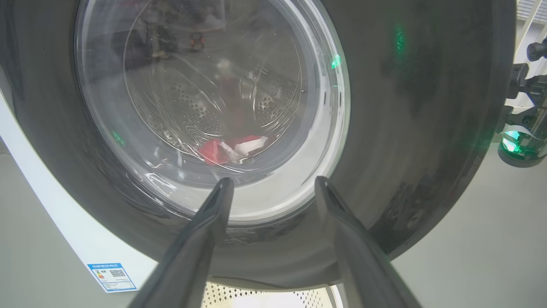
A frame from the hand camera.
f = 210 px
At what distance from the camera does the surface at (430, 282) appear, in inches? around 22.4 in
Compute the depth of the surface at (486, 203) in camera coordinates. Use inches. around 35.0 in
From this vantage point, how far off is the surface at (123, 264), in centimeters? around 43.2 cm
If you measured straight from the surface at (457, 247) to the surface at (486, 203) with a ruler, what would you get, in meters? around 0.406 m
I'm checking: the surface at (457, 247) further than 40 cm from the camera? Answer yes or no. yes
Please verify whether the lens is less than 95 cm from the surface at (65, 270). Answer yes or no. yes
